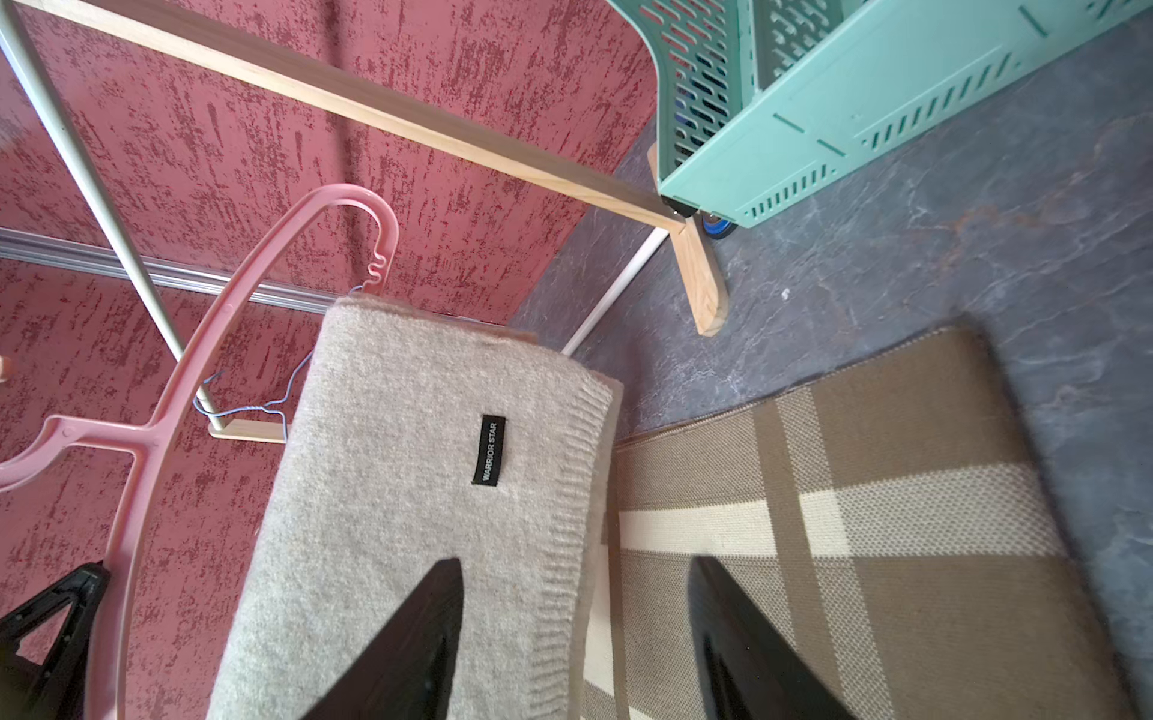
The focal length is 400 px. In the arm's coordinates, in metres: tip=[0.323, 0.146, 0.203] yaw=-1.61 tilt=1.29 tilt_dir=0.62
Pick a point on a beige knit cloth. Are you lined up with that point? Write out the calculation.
Beige knit cloth: at (378, 506)
Spot straight below the gripper: (976, 568)
Offset right in the image ≈ -0.223 m
Offset up in the image ≈ 0.027 m
Image right, in the arm's axes = (cos(yaw), sin(yaw)) = (cos(-1.61), sin(-1.61)) = (-0.039, -0.999)
Image up, in the arm's axes = (-sin(yaw), cos(yaw)) = (0.999, -0.039)
Move = offset right × image right + offset up × image up = -0.223 × (-0.039, -0.999) + 0.027 × (0.999, -0.039) = (0.036, 0.222) m
Target = tip + move = (0.323, 0.146) + (0.036, 0.222) = (0.359, 0.368) m
Length of the move = √(0.036² + 0.222²) = 0.225 m
Lined up (within 0.02 m)? 0.225 ≥ 0.02, so no
